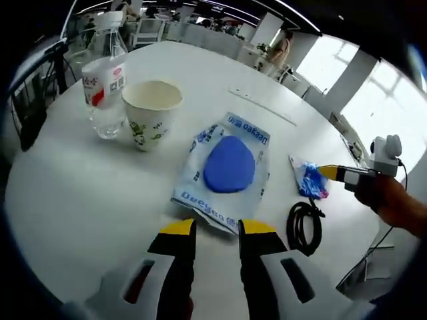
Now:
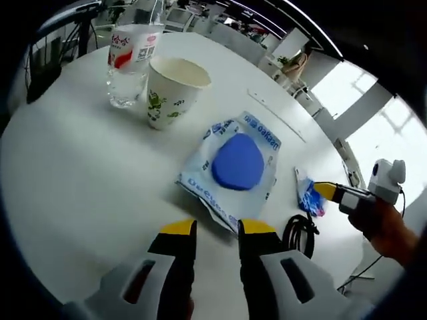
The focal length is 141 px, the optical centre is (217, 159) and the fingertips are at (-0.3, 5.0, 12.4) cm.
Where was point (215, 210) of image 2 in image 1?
[211, 216]
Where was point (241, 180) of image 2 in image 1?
[233, 182]
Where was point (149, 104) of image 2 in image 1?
[133, 131]
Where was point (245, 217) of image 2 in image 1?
[243, 217]
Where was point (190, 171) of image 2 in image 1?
[182, 184]
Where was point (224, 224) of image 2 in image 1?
[222, 227]
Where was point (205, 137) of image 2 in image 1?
[192, 149]
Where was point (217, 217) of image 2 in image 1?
[215, 222]
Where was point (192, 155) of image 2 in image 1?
[182, 169]
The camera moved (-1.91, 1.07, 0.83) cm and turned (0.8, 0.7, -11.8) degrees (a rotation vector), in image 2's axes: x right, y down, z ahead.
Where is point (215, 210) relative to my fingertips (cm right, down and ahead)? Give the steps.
Same point in image 1: (211, 216)
Lens distortion: small
With the camera's turn undone = (211, 216) rotated by (-0.8, -0.7, 11.8) degrees = (197, 216)
Parallax in x = 197 - 215 = -18 px
Pixels from centre = 197 - 217 = -20 px
Depth = (focal length * move right - pixels from centre * move ahead) / parallax = (141 * (-1.91) - (-20) * 0.83) / (-18) = (-269.31 - (-16.6)) / (-18) = -252.71 / (-18) = 14.0 cm
Right of the camera ≈ -0.2 cm
Down from the camera ≈ 5.3 cm
From the fingertips = (right, down, depth) - fingertips = (-0.2, 5.3, 14.0) - (-0.3, 5.0, 12.4) = (0.1, 0.3, 1.6) cm
Between the fingers? no
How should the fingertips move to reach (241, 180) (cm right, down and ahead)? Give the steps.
Same point in image 1: (233, 182)
Lens distortion: small
With the camera's turn undone = (233, 182) rotated by (-0.8, -0.7, 11.8) degrees = (226, 187)
Parallax in x = 226 - 241 = -15 px
Pixels from centre = 226 - 217 = 9 px
Depth = (focal length * move right - pixels from centre * move ahead) / parallax = (141 * (-1.91) - 9 * 0.83) / (-15) = (-269.31 - 7.47) / (-15) = -276.78 / (-15) = 18.5 cm
Right of the camera = (x - centre x) * depth / focal length = (241 - 217) * 18.5 / 141 = 3.1 cm
Down from the camera = (y - centre y) * depth / focal length = (180 - 159) * 18.5 / 141 = 2.8 cm
From the fingertips = (right, down, depth) - fingertips = (3.1, 2.8, 18.5) - (-0.3, 5.0, 12.4) = (3.4, -2.2, 6.1) cm
Between the fingers? no
